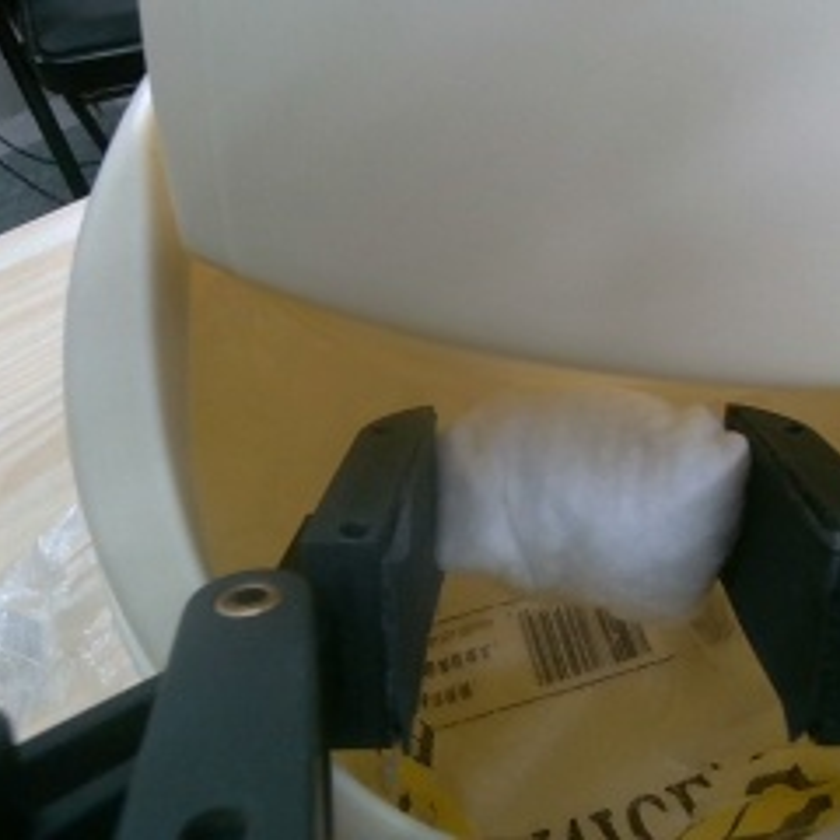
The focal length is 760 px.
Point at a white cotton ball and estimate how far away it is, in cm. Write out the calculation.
Position in the image: (593, 477)
Edges: (441, 463), (735, 525)
Span in pixels = sqrt((735 - 441)^2 + (525 - 463)^2) = 300 px
Real span ≈ 3.7 cm
Depth = focal length * real span / span in pixels = 760 * 3.7 / 300 = 9.4 cm
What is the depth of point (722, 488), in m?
0.09
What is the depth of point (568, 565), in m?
0.09
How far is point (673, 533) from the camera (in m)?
0.09
